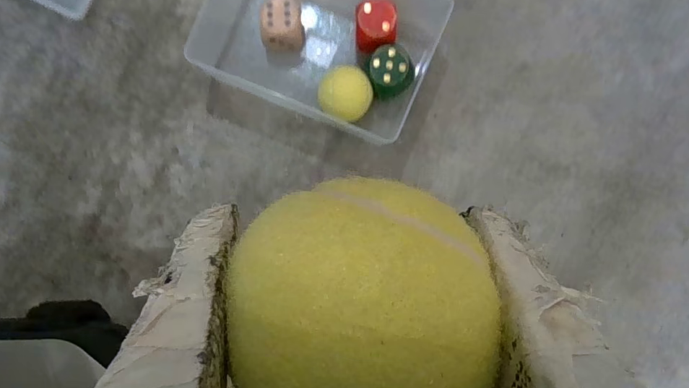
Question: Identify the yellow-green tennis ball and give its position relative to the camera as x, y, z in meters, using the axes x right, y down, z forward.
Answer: (0.038, -0.184, 0.527)

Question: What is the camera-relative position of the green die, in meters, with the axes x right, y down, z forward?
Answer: (0.090, -0.206, 0.530)

